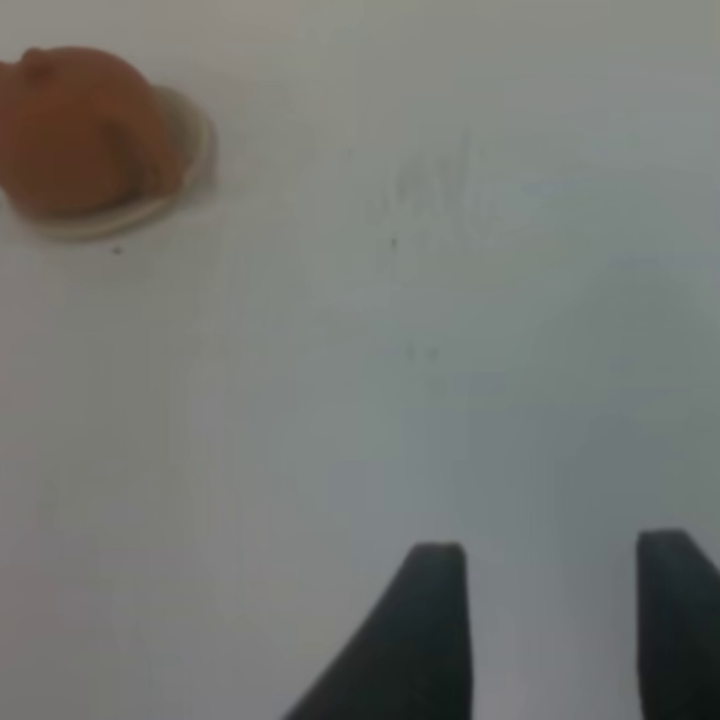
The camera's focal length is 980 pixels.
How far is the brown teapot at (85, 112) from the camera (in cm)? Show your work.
True size ≈ 8.2 cm
Edges: (85, 49), (85, 215)
Size in pixels = 215 − 49 = 166 px
Distance from the camera = focal length × true size / size in pixels = 980 × 8.2 / 166 = 48.4 cm
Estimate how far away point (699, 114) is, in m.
0.502
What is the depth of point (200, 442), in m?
0.427
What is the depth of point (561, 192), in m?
0.484
